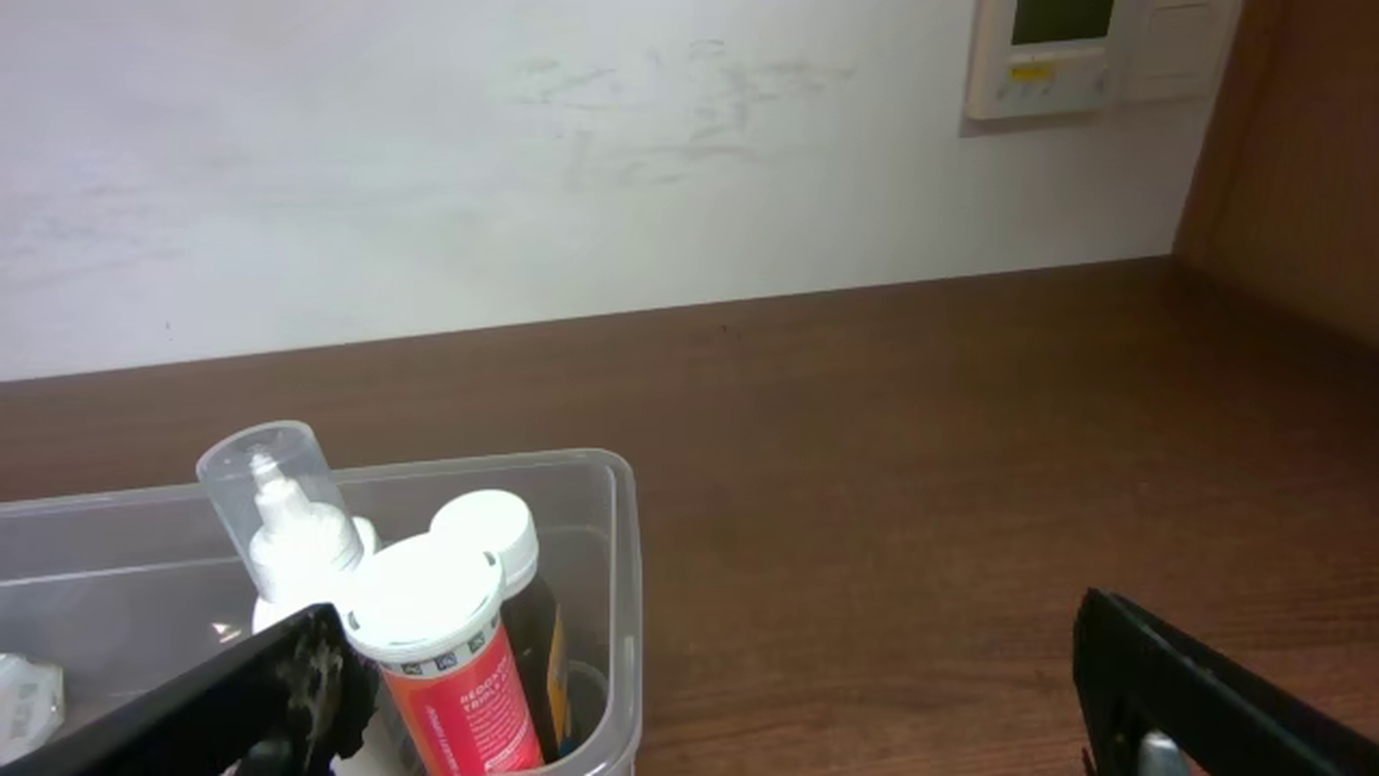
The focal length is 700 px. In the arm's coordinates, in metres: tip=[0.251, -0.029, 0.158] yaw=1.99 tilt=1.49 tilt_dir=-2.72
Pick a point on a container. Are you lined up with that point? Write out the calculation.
Container: pixel (126, 589)
Going straight down, the gripper lands: below the picture
Gap right in the picture ≈ -0.226 m
Gap up in the picture ≈ 0.130 m
Picture right, in the arm's axes = (cos(yaw), sin(yaw)) = (cos(1.99), sin(1.99)) = (-0.407, 0.913)
Picture up, in the arm's axes = (-sin(yaw), cos(yaw)) = (-0.913, -0.407)
Move = gap right × picture right + gap up × picture up = -0.226 × (-0.407, 0.913) + 0.130 × (-0.913, -0.407) = (-0.027, -0.259) m
New position = tip + move = (0.251, -0.029) + (-0.027, -0.259) = (0.224, -0.288) m
Length of the move = √((-0.027)² + (-0.259)²) = 0.260 m
Lined up (within 0.02 m)? 0.260 ≥ 0.02, so no
